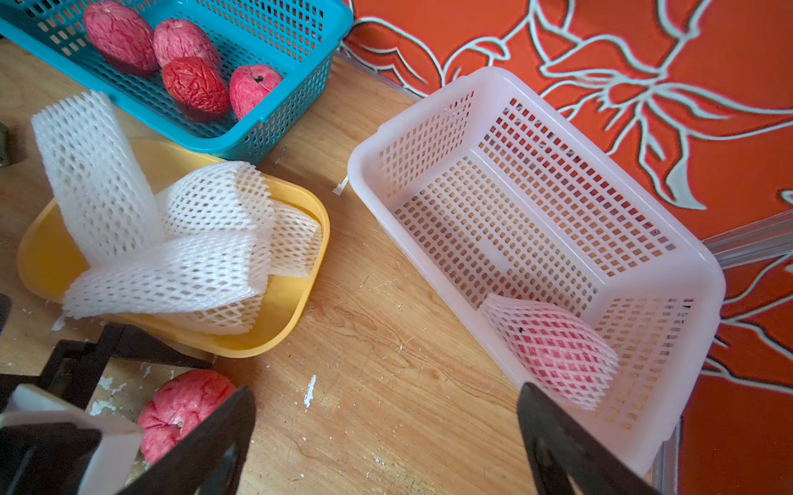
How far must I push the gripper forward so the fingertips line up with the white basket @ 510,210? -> 31.7 cm.
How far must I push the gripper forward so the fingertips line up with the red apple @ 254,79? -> 31.4 cm.
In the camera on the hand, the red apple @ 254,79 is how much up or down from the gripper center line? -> 10.1 cm up.
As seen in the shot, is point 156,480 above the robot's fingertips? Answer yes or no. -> No.
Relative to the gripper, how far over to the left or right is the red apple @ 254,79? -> 16.3 cm to the left.
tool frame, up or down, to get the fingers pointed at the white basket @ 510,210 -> Down.
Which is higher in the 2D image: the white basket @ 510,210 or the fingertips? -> The white basket @ 510,210.
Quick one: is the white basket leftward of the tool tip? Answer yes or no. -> No.
